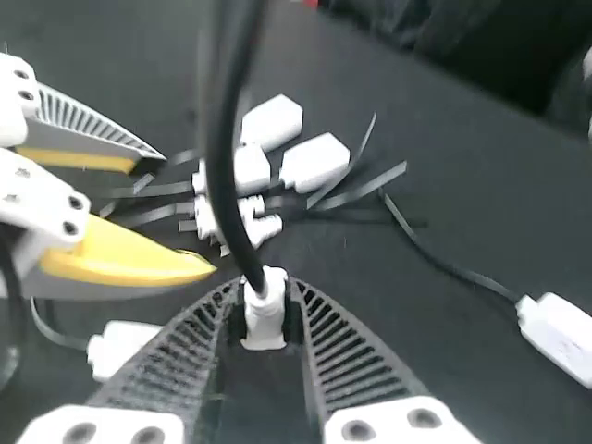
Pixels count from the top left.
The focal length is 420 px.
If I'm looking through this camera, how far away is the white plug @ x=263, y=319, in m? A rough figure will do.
0.12 metres

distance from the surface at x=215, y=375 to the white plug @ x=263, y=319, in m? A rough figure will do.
0.03 metres

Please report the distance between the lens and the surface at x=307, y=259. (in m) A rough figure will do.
0.28 metres

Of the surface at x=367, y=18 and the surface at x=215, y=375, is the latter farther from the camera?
no

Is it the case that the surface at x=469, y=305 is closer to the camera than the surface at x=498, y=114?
yes

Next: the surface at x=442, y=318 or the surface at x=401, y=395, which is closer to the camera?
the surface at x=401, y=395

